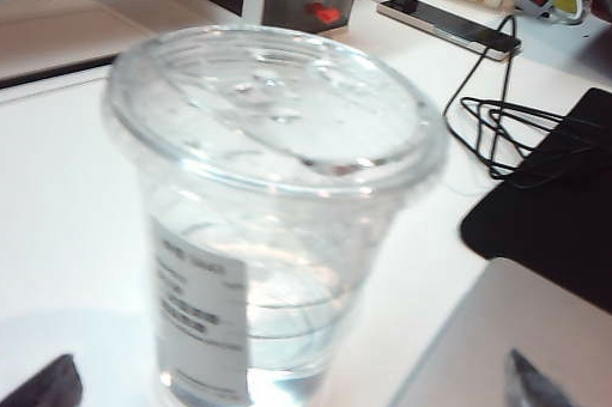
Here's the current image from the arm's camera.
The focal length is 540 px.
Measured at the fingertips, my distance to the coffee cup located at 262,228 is 39 mm.
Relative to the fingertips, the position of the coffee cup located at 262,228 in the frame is higher.
